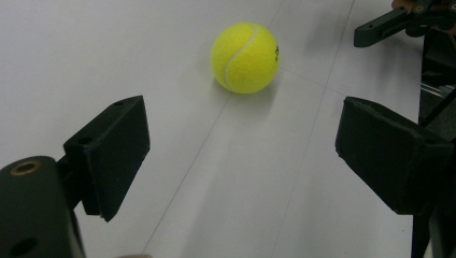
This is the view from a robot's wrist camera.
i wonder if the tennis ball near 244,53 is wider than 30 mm yep
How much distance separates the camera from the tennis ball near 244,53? Maybe 199 mm.
